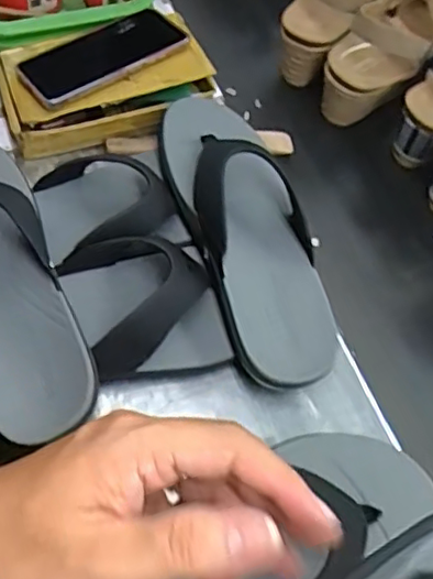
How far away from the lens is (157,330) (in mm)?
497

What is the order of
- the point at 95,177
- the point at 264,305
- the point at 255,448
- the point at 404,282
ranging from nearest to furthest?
1. the point at 255,448
2. the point at 264,305
3. the point at 95,177
4. the point at 404,282

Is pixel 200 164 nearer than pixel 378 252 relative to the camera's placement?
Yes

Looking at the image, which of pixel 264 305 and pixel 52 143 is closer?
pixel 264 305

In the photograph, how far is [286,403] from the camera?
0.552 metres

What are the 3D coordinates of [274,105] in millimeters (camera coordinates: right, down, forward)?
(71, -223, 780)

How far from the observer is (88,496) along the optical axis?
22.7 centimetres

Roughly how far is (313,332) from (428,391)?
190mm

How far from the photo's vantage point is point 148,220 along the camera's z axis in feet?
1.755

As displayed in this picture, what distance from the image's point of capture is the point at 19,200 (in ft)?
1.556

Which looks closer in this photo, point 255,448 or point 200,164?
point 255,448

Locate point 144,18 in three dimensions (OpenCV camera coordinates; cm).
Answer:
(-7.6, -29.4, 67.1)

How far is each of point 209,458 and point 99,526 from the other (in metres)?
0.043

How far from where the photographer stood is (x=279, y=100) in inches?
30.56

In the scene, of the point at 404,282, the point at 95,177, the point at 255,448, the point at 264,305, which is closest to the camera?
the point at 255,448

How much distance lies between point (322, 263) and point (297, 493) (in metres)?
0.437

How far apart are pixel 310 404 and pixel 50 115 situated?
1.116ft

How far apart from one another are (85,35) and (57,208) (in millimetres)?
208

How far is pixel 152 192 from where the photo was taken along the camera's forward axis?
1.729 ft

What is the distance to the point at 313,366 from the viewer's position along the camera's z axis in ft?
1.701

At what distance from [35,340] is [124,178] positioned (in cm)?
19.4

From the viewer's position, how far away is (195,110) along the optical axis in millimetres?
610

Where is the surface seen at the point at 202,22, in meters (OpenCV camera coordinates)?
(-0.016, -0.364, 0.852)
